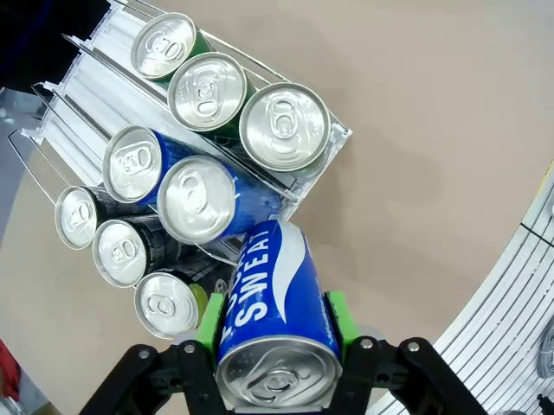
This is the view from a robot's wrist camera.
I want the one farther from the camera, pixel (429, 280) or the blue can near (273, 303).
In terms of distance to the camera, between pixel (429, 280) and the blue can near (273, 303) the larger belongs to pixel (429, 280).
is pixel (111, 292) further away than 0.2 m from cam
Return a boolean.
true
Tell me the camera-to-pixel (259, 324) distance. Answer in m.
From the viewpoint of this photo, pixel (259, 324) is 0.107 m away.
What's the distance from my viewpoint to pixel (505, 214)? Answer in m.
In camera coordinates, pixel (505, 214) has a depth of 0.284 m.
